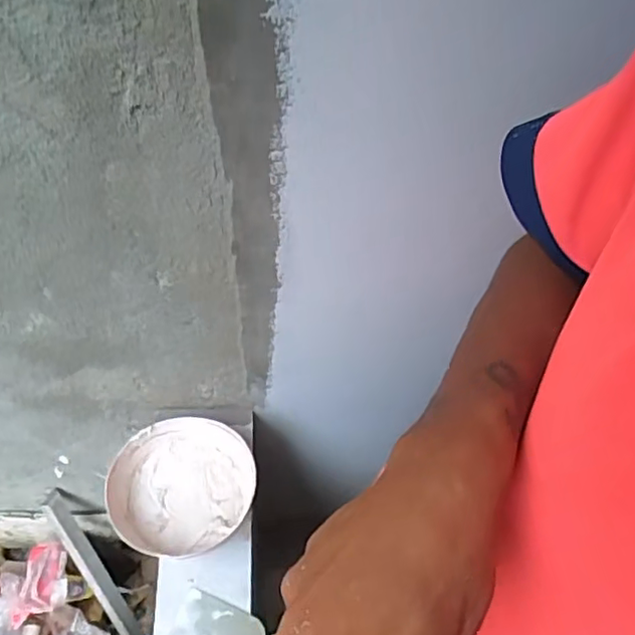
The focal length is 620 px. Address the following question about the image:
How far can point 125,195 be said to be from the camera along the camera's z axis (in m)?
0.551

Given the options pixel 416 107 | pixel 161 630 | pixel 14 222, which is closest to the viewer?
pixel 416 107

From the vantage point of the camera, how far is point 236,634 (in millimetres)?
740

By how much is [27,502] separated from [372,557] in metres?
1.173

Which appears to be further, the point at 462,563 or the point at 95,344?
the point at 95,344

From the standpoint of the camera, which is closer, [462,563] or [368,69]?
[462,563]

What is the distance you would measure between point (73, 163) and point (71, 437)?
0.596 m

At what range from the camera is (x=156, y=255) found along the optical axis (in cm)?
62.0

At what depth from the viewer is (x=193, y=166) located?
1.721ft

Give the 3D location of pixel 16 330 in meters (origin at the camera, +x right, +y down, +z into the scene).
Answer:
(-0.354, 0.015, 0.724)

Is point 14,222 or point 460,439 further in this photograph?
point 14,222

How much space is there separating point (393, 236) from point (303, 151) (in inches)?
5.60

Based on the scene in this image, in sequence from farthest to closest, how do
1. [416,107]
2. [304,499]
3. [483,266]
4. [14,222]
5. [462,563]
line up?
[304,499] → [483,266] → [14,222] → [416,107] → [462,563]

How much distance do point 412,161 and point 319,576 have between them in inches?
15.73

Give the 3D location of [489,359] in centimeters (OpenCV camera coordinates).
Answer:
(9.1, 2.2, 32.6)

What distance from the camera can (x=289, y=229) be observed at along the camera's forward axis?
594 mm

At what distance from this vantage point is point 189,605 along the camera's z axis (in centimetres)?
75.6

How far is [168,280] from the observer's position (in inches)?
25.70

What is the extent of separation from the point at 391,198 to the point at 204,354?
333 mm

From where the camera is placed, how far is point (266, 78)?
1.503 ft

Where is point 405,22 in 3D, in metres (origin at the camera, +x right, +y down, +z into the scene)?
(0.062, -0.209, 0.436)

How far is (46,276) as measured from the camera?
643mm

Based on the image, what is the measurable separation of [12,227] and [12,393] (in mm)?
353
